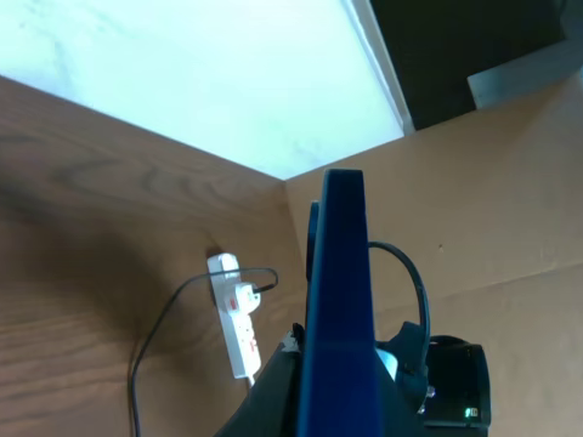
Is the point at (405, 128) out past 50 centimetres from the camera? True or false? true
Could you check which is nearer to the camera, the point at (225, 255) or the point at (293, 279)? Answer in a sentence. The nearer one is the point at (225, 255).
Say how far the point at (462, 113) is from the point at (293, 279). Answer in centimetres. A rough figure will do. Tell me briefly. Close to 59 centimetres.
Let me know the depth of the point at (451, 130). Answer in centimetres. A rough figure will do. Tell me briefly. 92 centimetres from the camera.
